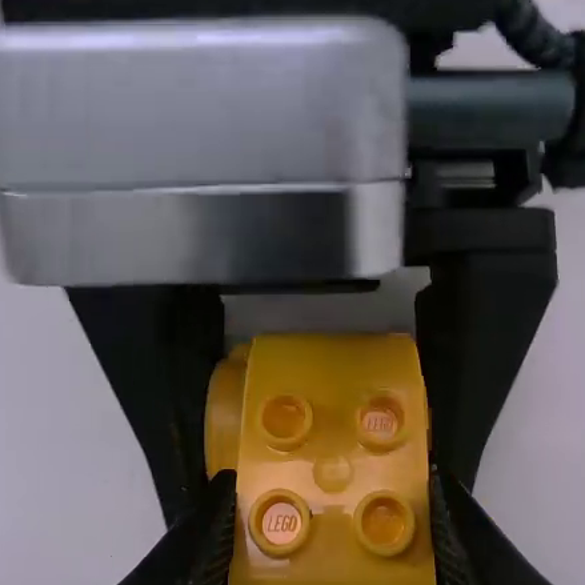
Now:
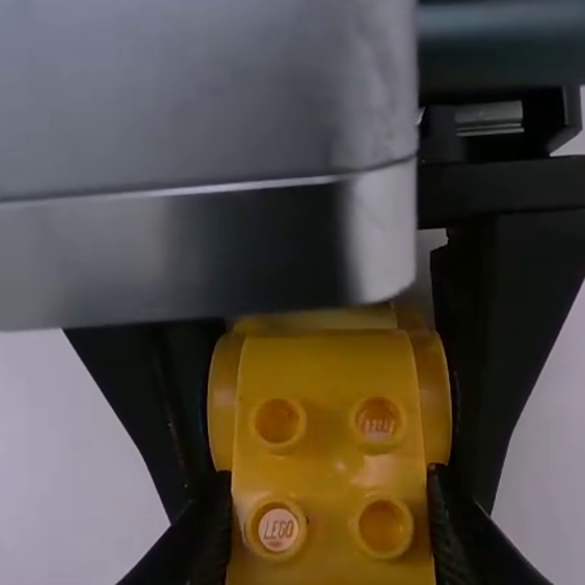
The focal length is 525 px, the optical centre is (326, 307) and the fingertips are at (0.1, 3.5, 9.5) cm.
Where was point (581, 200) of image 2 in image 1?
[542, 244]
